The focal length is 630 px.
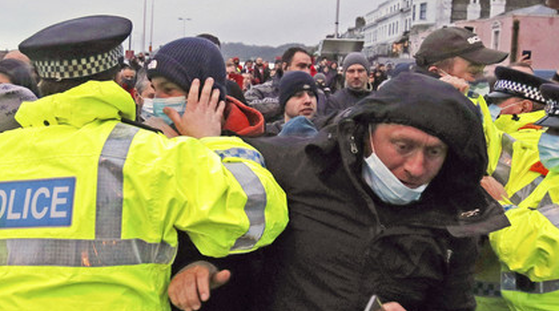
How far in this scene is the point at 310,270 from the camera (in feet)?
7.30

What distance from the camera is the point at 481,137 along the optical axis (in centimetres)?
224

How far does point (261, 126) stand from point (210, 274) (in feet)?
2.76

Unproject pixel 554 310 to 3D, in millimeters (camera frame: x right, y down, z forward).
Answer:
(1128, 640, 2669)

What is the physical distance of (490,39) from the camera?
152 feet

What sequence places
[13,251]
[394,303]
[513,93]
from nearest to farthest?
[13,251], [394,303], [513,93]

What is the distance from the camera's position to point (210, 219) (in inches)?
71.1

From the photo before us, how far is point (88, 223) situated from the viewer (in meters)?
1.78

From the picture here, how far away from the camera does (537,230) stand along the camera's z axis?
2513 millimetres

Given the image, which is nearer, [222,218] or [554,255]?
[222,218]

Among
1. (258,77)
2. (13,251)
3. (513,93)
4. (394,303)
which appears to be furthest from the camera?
(258,77)

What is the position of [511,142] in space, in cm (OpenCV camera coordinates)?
(144, -8, 404)

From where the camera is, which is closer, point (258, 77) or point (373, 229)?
point (373, 229)

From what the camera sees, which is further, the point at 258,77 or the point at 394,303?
the point at 258,77

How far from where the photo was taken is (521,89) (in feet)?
15.2

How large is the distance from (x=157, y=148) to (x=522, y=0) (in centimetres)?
6185

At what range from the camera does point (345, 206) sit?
224cm

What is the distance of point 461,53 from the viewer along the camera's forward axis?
4.16m

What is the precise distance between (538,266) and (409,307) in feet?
2.01

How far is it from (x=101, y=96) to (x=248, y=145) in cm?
58

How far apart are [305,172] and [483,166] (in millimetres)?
628

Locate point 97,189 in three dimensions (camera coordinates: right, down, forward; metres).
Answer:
(-0.53, 0.10, 1.79)

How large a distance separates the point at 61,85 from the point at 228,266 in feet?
2.89
